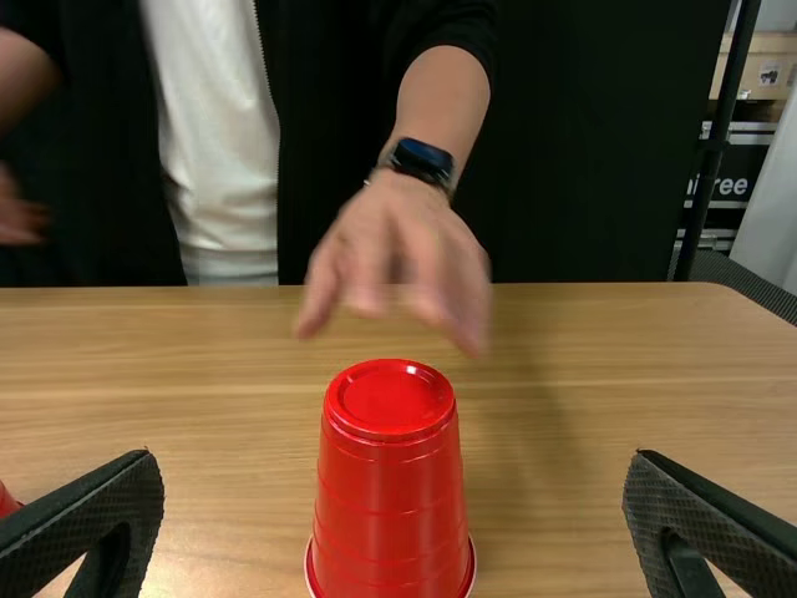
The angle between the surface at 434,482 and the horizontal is 79 deg.
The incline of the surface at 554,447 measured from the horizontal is 0 deg.
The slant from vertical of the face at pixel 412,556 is 11 deg.
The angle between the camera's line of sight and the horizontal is 25 deg.
